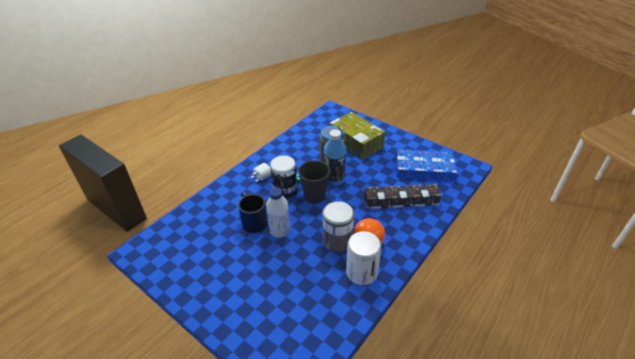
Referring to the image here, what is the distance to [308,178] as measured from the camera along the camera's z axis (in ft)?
3.924

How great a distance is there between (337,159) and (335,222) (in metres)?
0.244

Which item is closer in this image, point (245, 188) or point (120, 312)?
point (245, 188)

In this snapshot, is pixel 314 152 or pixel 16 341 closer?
pixel 314 152

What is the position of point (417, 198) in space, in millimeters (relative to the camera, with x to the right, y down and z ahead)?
(271, 52, 1146)

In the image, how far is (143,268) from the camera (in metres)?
1.028

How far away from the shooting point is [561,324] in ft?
6.049

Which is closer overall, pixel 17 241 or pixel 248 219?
pixel 248 219

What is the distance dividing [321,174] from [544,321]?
1347 mm

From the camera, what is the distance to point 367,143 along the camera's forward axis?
129.0cm

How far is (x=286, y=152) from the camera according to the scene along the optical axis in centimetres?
135.5

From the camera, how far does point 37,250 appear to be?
2195 millimetres

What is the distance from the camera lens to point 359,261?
0.921 m

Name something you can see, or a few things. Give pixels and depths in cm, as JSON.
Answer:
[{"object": "plug", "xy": [261, 172], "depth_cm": 123.6}, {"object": "can", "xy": [363, 257], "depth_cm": 91.0}, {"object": "box", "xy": [425, 165], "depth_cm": 123.9}, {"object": "bottle", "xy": [335, 158], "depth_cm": 116.7}]

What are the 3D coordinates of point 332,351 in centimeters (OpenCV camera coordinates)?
(3.1, 35.1, 86.6)

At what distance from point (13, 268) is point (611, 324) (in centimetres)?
281.4

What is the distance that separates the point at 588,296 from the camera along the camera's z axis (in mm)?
1943

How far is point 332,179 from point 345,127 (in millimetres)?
210
